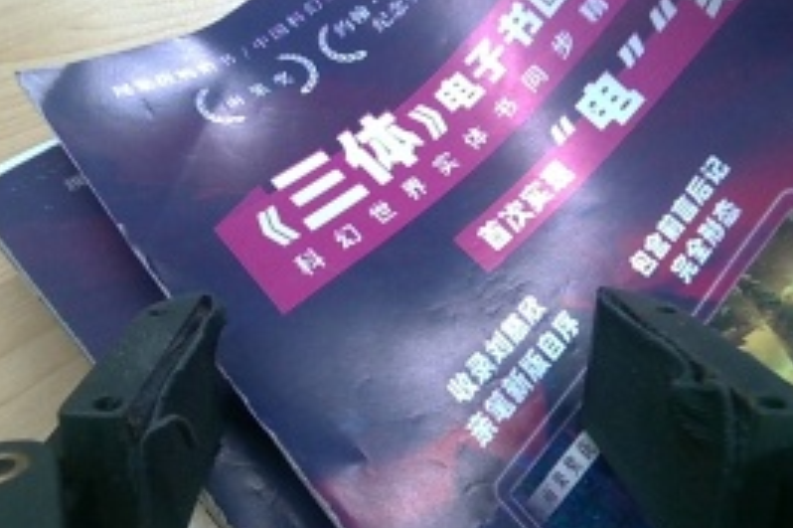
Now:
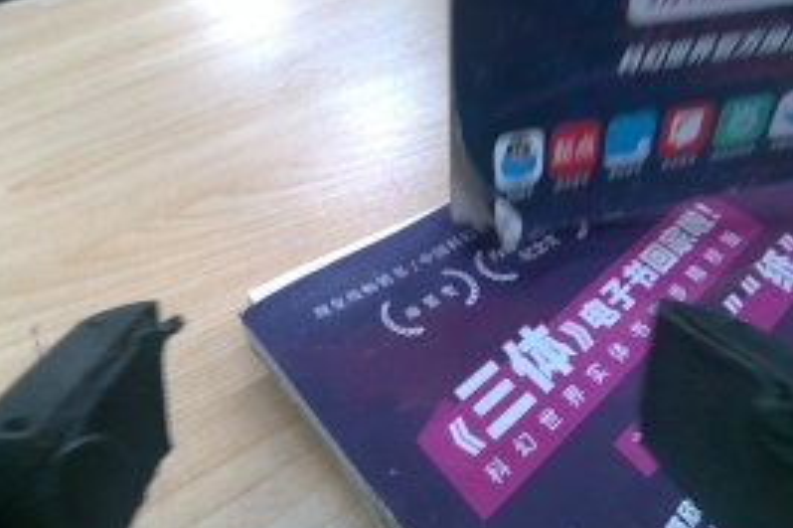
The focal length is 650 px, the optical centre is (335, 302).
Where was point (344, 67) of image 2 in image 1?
out of view
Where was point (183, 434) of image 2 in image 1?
out of view
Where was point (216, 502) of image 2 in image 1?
out of view
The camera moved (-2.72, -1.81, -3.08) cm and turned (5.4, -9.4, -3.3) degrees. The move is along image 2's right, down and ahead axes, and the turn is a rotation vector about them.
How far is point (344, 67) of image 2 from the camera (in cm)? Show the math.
Same point in image 1: out of view, so can't triangulate
Depth ≈ 31.0 cm
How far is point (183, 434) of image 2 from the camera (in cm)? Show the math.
Same point in image 1: out of view, so can't triangulate
Depth ≈ 18.7 cm
